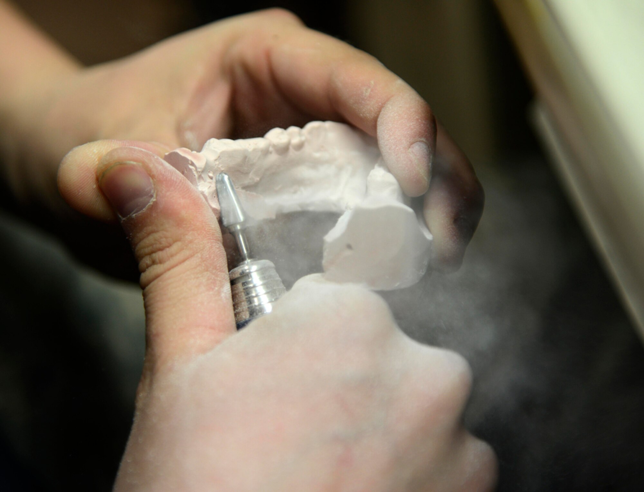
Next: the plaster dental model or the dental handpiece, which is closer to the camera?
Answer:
dental handpiece
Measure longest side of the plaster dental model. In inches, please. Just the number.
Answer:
2.7
